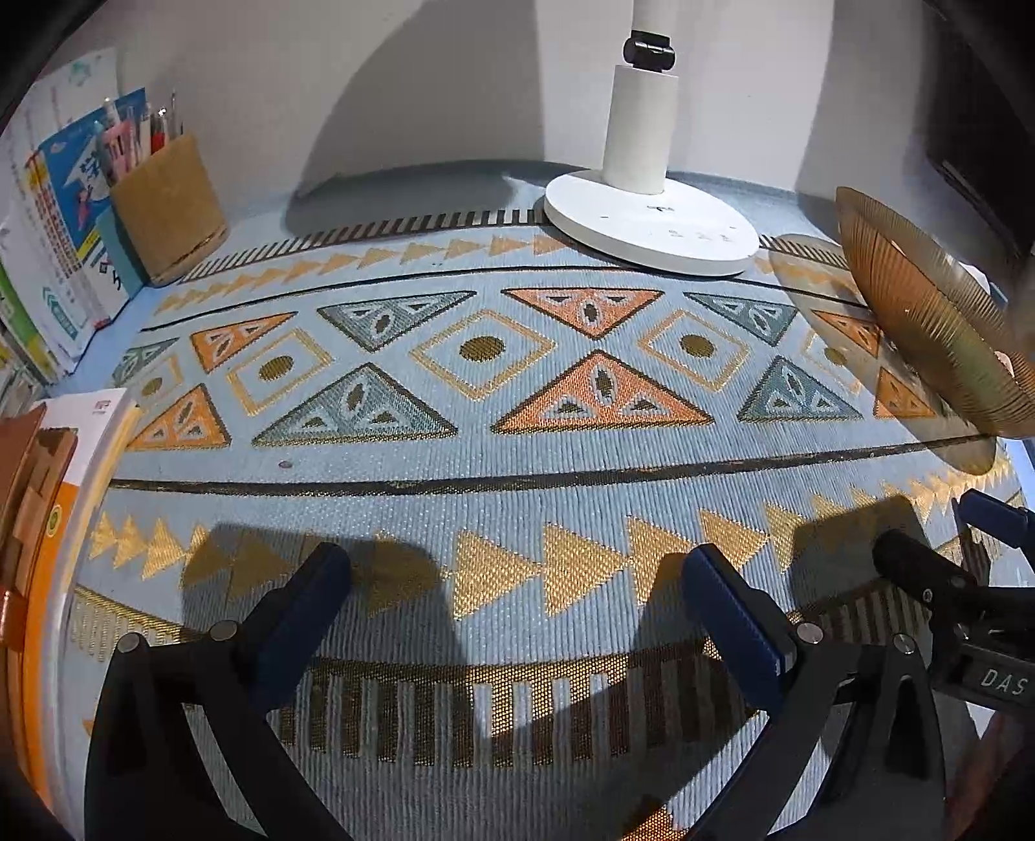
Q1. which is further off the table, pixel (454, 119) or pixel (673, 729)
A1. pixel (454, 119)

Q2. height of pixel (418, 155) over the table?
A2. ~26 mm

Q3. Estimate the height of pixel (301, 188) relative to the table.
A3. ~16 mm

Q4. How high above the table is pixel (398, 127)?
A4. ~57 mm

